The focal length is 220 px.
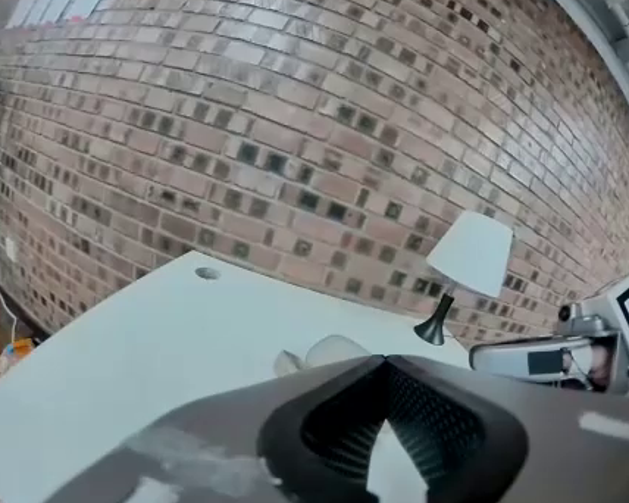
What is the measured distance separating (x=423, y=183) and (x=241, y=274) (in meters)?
0.530

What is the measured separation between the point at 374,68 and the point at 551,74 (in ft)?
2.432

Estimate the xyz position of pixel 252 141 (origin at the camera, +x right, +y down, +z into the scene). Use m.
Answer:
(-0.162, -0.262, 0.518)

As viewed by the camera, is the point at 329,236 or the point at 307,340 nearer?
the point at 307,340

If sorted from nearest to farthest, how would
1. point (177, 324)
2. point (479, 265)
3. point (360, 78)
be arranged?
point (177, 324) → point (479, 265) → point (360, 78)

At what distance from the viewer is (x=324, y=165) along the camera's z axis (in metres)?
0.528

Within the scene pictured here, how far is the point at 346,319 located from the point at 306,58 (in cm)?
65.9

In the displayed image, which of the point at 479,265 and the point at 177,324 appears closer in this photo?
the point at 177,324

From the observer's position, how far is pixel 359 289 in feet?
2.002

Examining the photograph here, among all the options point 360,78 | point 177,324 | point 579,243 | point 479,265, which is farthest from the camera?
point 579,243

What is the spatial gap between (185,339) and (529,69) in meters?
1.180

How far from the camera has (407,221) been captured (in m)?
0.555

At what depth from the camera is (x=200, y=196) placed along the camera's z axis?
557 millimetres

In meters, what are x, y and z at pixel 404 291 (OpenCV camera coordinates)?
(0.261, 0.123, 0.610)

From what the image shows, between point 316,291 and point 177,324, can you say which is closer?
point 177,324

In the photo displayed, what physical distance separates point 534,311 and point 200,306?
1138mm

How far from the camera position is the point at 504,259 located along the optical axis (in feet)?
1.297

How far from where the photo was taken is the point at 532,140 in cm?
45.5

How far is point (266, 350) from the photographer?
360mm

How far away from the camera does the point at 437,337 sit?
0.514 metres

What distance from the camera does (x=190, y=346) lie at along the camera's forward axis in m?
0.312

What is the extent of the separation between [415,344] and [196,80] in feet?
2.858

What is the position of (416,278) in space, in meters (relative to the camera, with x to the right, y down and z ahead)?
(0.294, 0.084, 0.597)
